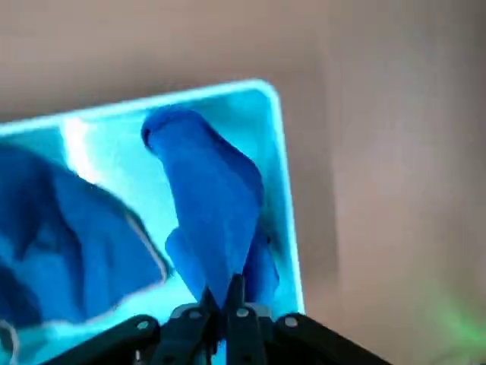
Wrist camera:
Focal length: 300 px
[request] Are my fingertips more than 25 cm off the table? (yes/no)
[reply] No
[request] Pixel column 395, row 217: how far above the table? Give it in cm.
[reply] Approx. 0.0 cm
